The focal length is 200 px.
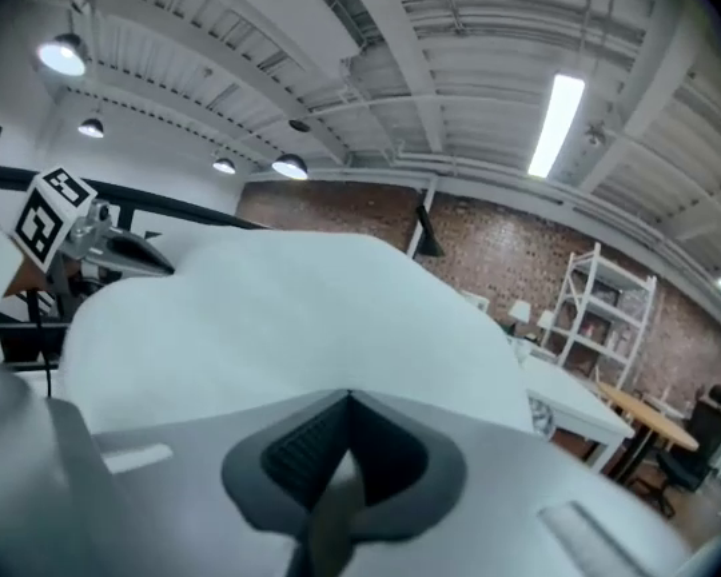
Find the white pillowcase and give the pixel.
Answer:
[294,322]

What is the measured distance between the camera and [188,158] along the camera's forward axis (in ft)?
12.550

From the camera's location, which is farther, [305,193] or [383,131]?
[305,193]

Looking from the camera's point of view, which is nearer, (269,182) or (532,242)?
(532,242)

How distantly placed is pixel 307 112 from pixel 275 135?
5.001 ft

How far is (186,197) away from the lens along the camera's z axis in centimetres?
421.4

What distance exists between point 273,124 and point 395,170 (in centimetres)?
220.7

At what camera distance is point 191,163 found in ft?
12.946

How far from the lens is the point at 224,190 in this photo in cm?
508.7

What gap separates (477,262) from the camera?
2.555m

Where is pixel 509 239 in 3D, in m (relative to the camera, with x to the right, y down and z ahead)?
(2.000, -0.661, 2.362)

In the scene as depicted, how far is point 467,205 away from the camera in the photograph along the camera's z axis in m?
2.637

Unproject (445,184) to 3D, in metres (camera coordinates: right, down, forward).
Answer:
(1.283, -1.558, 2.765)

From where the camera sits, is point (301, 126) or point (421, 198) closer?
point (301, 126)

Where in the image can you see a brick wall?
[548,275]

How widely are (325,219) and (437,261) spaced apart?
2.291 metres

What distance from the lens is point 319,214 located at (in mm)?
3929

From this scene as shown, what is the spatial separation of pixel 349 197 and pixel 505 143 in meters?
2.643

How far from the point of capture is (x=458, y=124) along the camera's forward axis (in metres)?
1.989
